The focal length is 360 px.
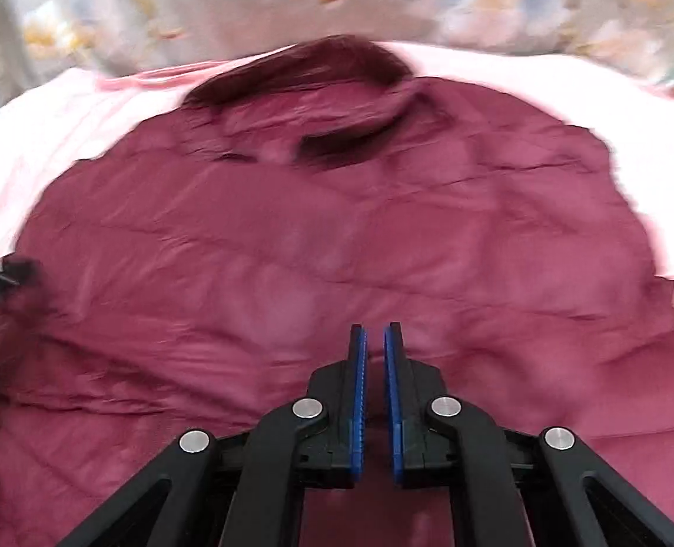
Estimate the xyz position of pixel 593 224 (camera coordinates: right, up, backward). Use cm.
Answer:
(14.0, 2.4, -16.2)

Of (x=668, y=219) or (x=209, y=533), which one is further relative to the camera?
(x=668, y=219)

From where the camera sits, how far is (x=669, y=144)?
0.242 meters

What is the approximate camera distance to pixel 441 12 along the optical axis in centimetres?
35.6

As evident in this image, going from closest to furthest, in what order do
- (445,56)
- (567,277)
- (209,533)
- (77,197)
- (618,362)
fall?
(209,533), (618,362), (567,277), (77,197), (445,56)

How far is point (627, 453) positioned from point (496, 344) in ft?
0.255

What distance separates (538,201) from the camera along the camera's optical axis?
0.591 feet

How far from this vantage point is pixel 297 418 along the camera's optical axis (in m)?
0.076

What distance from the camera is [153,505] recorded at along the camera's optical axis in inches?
2.10

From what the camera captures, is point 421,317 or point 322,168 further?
point 322,168

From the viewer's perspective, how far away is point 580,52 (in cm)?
34.1

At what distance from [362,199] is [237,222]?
0.257 ft

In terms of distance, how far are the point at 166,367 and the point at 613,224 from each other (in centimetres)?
24.7

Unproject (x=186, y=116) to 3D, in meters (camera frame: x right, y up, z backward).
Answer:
(-0.149, 0.148, -0.308)

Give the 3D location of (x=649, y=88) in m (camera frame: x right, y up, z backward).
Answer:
(0.428, 0.251, -0.312)

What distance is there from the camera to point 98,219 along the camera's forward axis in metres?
0.267

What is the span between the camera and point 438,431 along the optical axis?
0.239ft

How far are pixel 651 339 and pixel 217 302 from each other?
22.1cm

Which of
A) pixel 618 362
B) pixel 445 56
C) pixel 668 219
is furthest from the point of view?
pixel 445 56

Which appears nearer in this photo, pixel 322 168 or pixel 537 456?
pixel 537 456

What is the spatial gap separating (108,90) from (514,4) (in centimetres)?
63.8

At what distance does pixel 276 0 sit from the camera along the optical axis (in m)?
0.364

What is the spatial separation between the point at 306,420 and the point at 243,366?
0.094 m
